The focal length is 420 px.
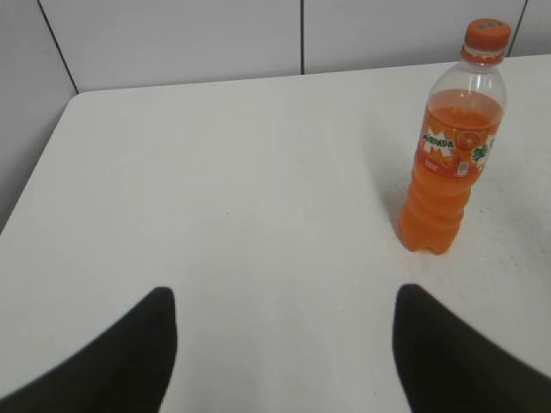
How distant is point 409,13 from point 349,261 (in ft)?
1.58

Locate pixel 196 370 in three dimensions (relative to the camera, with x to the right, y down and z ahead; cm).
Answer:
(-6.8, 15.4, 36.8)

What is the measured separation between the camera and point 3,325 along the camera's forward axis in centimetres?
41.3

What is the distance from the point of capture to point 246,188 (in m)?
0.54

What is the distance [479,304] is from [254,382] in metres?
0.22

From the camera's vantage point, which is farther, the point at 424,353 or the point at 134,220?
the point at 134,220

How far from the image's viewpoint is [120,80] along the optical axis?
29.36 inches

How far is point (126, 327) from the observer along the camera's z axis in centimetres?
9.0

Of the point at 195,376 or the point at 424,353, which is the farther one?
the point at 195,376

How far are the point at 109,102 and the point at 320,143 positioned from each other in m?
0.37

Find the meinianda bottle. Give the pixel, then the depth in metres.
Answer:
(449, 163), 0.369 metres

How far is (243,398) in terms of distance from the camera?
1.142 feet

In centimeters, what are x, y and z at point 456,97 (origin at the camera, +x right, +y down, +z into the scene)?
(14.5, -7.6, 34.3)

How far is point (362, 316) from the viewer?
397 mm

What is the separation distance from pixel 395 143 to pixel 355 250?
0.665 ft

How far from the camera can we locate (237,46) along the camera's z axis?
72.0 centimetres

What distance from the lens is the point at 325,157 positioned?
0.57m
